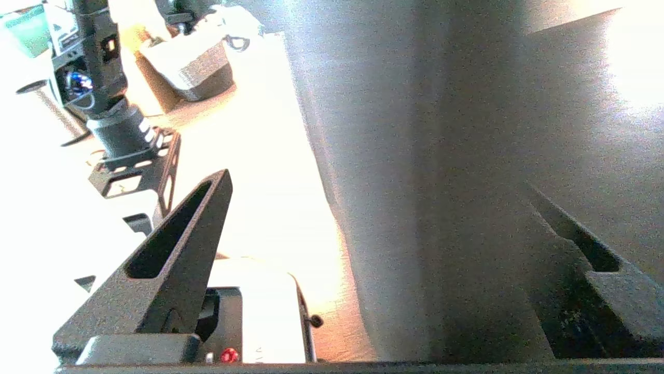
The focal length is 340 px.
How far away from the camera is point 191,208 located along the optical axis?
95mm
